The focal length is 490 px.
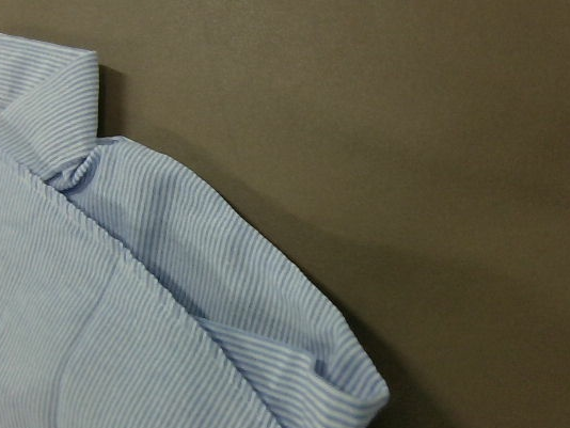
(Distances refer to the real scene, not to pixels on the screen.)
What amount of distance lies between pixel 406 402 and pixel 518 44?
5.00 inches

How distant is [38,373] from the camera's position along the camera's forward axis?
20.7 cm

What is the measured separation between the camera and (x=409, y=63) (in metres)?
0.181

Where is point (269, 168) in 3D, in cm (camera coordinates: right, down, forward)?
(-0.6, -1.8, 19.8)

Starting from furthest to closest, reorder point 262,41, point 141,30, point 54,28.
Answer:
point 54,28
point 141,30
point 262,41

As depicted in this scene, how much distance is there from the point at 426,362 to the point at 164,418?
3.73 inches

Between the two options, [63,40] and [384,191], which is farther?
[63,40]

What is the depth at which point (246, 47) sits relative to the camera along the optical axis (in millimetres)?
206

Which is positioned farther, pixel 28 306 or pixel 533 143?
pixel 28 306

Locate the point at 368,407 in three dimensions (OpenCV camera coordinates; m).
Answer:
(0.025, 0.058, 0.147)

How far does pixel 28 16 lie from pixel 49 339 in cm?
16.9

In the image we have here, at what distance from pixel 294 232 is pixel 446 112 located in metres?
0.070

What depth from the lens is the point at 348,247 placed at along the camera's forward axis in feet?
0.603

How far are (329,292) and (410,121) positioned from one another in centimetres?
6.9

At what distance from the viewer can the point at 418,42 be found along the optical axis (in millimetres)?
180

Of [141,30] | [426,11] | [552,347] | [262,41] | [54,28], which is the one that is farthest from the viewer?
[54,28]

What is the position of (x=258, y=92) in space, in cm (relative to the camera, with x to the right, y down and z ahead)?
(-1.1, -5.0, 20.2)

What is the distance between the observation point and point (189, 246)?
20.2cm

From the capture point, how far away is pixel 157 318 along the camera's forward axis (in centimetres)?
18.9

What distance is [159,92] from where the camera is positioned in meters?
0.221

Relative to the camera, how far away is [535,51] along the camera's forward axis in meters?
0.165

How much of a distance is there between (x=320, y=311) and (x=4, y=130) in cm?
18.1

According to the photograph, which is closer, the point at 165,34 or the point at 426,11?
the point at 426,11
